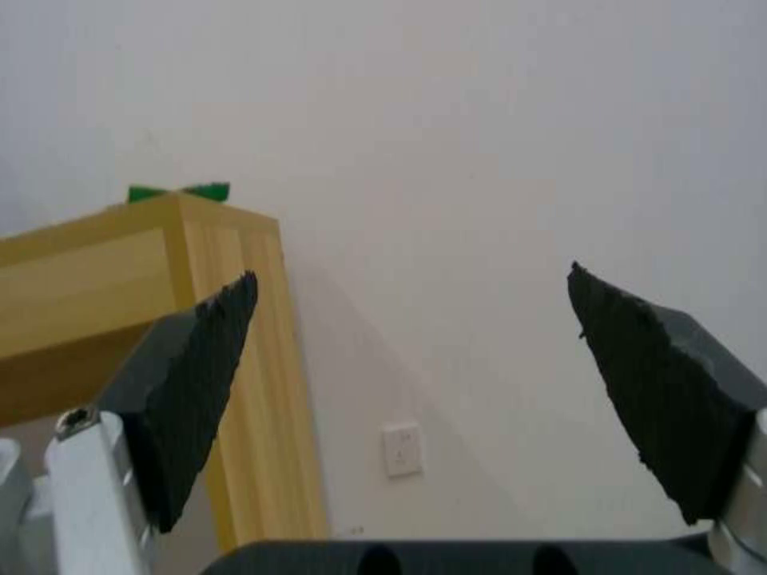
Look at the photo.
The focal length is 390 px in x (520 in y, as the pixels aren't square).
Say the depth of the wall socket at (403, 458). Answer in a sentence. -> Measured from the camera, the wall socket at (403, 458) is 908 millimetres away.
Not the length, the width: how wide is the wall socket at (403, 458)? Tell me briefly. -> Measured across, the wall socket at (403, 458) comes to 83 millimetres.
